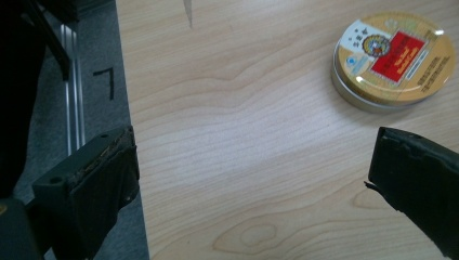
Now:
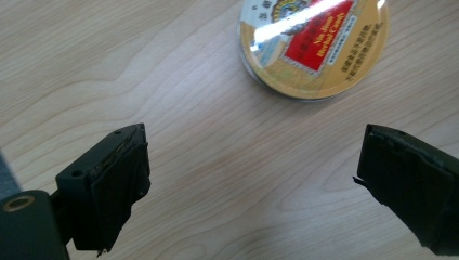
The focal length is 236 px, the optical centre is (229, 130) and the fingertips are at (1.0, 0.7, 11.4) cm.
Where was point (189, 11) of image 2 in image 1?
[295, 44]
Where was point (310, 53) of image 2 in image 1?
[392, 70]
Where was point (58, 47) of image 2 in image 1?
[197, 55]
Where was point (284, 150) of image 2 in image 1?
[360, 150]
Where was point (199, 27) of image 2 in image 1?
[301, 55]
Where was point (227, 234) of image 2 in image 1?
[300, 219]
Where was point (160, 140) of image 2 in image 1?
[255, 127]
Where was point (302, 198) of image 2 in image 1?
[376, 197]
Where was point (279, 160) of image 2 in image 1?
[355, 159]
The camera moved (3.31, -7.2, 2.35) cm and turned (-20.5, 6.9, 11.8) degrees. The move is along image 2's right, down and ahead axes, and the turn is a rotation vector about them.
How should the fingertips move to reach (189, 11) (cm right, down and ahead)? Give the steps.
Same point in image 1: (295, 44)
Lens distortion: small
Without the rotation = (295, 44) rotated by (20.5, -6.9, -11.8) degrees = (244, -80)
Shift in y = -80 − 11 = -91 px
Pixels from centre = -80 − 130 = -210 px
Depth = (focal length × move down − pixels from centre × move ahead) ÷ shift = (236 × (-7.2) − (-210) × 2.35) ÷ (-91) = (-1699.2 − (-493.5)) ÷ (-91) = -1205.7 ÷ (-91) = 13.2 cm
Right of the camera = (x − centre x) × depth ÷ focal length = (189 − 229) × 13.2 ÷ 236 = -2.2 cm
Down from the camera = (y − centre y) × depth ÷ focal length = (11 − 130) × 13.2 ÷ 236 = -6.7 cm
From the fingertips = (right, down, depth) − fingertips = (-2.2, -6.7, 13.2) − (1.0, 0.7, 11.4) = (-3.2, -7.4, 1.8) cm
Between the fingers? no
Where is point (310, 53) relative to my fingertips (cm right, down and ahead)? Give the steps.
Same point in image 1: (392, 70)
Lens distortion: small
Without the rotation = (392, 70) rotated by (20.5, -6.9, -11.8) degrees = (354, -60)
Shift in y = -60 − 53 = -113 px
Pixels from centre = -60 − 130 = -190 px
Depth = (focal length × move down − pixels from centre × move ahead) ÷ shift = (236 × (-7.2) − (-190) × 2.35) ÷ (-113) = (-1699.2 − (-446.5)) ÷ (-113) = -1252.7 ÷ (-113) = 11.1 cm
Right of the camera = (x − centre x) × depth ÷ focal length = (310 − 229) × 11.1 ÷ 236 = 3.8 cm
Down from the camera = (y − centre y) × depth ÷ focal length = (53 − 130) × 11.1 ÷ 236 = -3.6 cm
From the fingertips = (right, down, depth) − fingertips = (3.8, -3.6, 11.1) − (1.0, 0.7, 11.4) = (2.8, -4.3, -0.3) cm
Between the fingers? no
